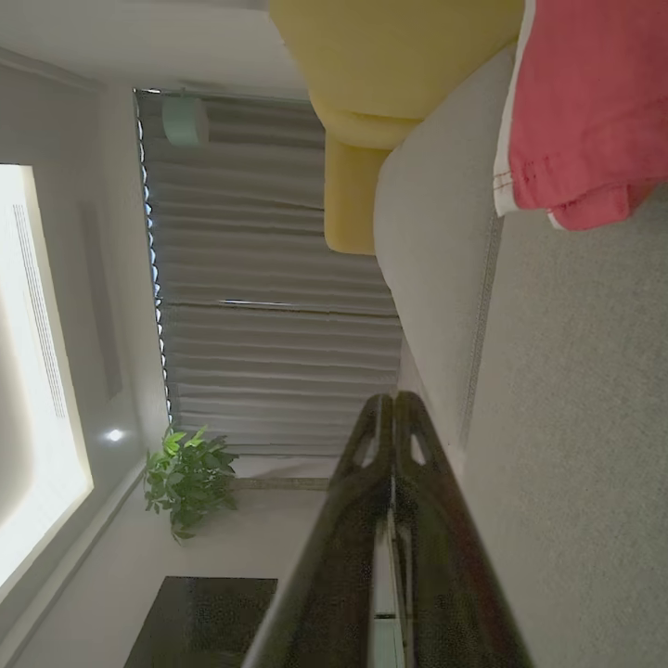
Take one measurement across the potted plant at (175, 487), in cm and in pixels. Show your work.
Actual size ≈ 71.1 cm
Edge pixels: (146, 507), (228, 453)
Apparent size = √((228 - 146)² + (507 - 453)²) = 98 px
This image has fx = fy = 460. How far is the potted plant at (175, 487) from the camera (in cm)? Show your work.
Distance = focal length × actual size / apparent size = 460 × 71.1 / 98 = 333.7 cm
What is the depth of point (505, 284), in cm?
36.0
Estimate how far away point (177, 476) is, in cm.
329.8
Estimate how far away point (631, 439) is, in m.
0.190
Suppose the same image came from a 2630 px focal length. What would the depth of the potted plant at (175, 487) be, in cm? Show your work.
Distance = focal length × actual size / apparent size = 2630 × 71.1 / 98 = 1908.1 cm
